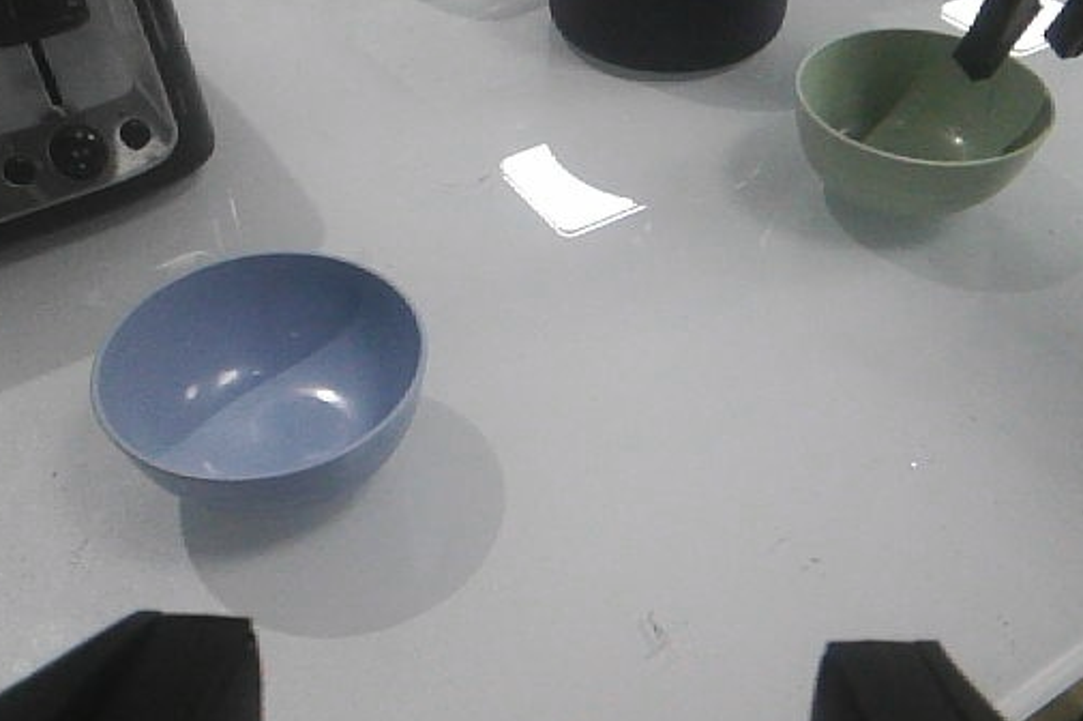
The true width of the blue bowl at (258, 385) is 13.2 cm.
From the viewpoint of this photo, the blue bowl at (258, 385) is 49.2 cm away.
